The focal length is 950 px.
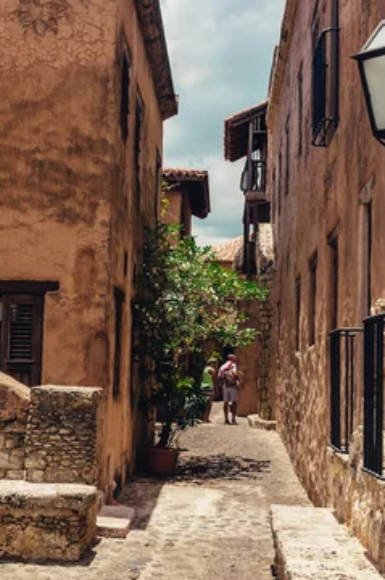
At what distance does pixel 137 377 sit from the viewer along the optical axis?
13683 millimetres

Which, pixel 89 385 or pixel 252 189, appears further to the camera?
pixel 252 189

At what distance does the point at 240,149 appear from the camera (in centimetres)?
2939

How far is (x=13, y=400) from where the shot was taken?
8.47 m

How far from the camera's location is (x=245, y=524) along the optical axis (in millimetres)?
10008

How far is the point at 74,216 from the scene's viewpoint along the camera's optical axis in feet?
33.8

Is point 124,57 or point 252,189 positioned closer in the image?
point 124,57

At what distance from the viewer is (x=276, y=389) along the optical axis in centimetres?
2088

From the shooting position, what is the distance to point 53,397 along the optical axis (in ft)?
27.9

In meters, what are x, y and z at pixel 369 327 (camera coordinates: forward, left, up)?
(5.23, -0.97, -0.20)

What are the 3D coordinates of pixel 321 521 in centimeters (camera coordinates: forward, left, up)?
(723, -96, -172)

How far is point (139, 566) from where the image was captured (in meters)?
8.03

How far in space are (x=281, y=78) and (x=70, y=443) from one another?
12581 millimetres

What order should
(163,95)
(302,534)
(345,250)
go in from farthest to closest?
(163,95)
(345,250)
(302,534)

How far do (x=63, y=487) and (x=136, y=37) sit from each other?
21.8ft

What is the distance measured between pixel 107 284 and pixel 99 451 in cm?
177

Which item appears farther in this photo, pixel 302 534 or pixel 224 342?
pixel 224 342

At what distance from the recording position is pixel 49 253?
10.3m

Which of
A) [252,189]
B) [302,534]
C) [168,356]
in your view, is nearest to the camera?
[302,534]

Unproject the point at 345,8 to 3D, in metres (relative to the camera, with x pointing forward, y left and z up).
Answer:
(8.21, -1.34, 2.46)

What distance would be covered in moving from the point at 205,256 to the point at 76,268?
4.55 meters

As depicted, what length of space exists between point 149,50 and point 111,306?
17.4 feet

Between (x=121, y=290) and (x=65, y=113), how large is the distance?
2.34 meters
